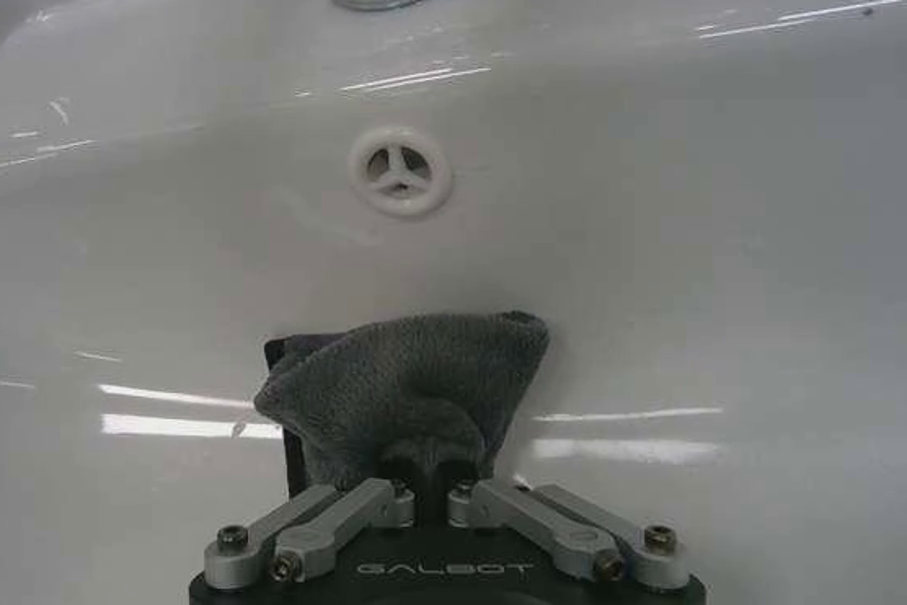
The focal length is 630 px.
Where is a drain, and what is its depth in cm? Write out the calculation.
Location: (402, 175)
Edges: (349, 172), (451, 172)
Size in pixels = 451 - 349 = 102 px
Actual size ~ 2.6 cm
Depth = focal length * actual size / size in pixels = 630 * 2.6 / 102 = 16.1 cm
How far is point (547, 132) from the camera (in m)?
0.143
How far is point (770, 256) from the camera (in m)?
0.153
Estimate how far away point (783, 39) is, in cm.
12.6
